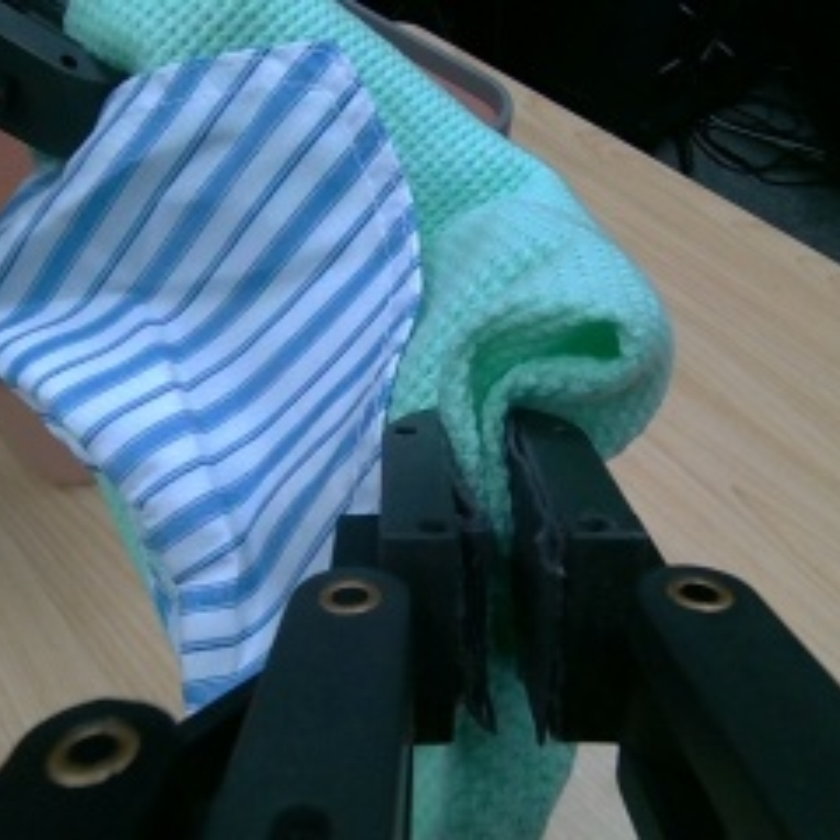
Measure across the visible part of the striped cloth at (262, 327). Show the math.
Physical span ~ 6.8 cm
Endpoints: (78, 454), (415, 222)
Span in the image = sqrt((415 - 78)**2 + (454 - 222)**2) = 409 px
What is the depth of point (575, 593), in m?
0.07
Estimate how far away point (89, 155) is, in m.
0.13
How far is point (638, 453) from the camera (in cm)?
33.9
